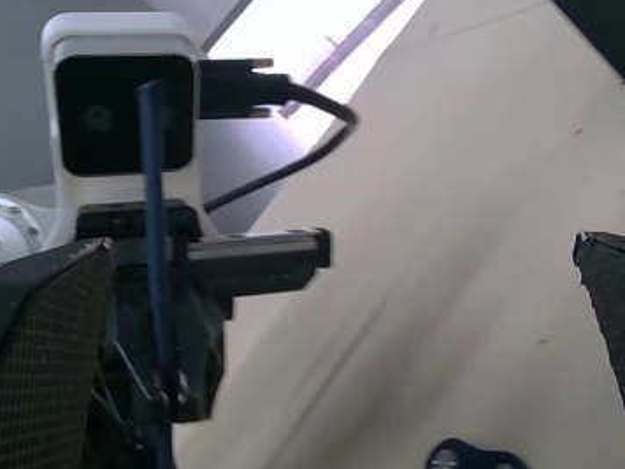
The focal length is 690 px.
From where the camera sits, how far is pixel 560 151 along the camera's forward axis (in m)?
0.333

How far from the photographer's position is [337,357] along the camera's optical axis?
0.382 meters

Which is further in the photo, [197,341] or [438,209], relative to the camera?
[438,209]

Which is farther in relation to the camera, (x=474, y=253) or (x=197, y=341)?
(x=474, y=253)

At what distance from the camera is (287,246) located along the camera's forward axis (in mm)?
209

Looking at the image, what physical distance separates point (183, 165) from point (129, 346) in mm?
61

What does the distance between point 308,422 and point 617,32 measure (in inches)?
9.14

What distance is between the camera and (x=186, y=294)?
0.198m

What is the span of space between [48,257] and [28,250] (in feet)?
0.692

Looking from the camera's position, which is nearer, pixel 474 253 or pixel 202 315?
pixel 202 315

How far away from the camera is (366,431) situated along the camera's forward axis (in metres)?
0.316

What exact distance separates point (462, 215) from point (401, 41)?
392 millimetres

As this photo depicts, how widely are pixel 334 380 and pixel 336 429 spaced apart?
0.036 metres

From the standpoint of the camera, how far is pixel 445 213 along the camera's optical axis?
388 mm

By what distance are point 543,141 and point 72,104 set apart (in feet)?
0.789

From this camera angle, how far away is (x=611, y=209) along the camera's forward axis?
0.919 feet

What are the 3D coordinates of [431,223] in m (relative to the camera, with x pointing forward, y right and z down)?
(0.394, 0.066, -0.006)

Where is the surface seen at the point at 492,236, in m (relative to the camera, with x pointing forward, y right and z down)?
(0.334, 0.085, 0.001)

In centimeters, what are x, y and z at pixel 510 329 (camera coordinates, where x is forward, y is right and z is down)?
(28.2, 7.8, 3.7)

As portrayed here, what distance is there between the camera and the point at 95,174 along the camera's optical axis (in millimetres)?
212

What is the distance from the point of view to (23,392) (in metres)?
0.068
